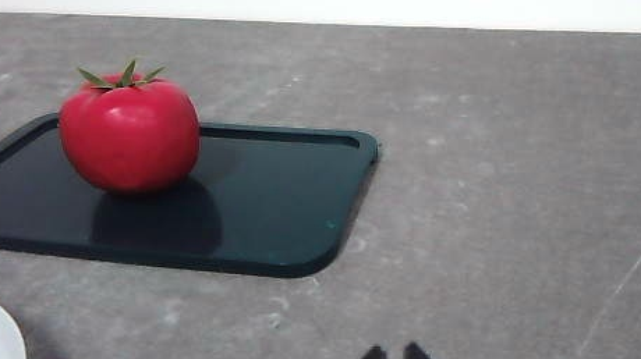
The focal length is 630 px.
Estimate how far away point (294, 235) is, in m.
0.35
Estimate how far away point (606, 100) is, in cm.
52.3
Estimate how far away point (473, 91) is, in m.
0.54
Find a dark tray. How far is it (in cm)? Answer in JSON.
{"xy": [266, 199], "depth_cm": 39.0}
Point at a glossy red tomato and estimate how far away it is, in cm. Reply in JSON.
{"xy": [127, 127], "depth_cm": 35.4}
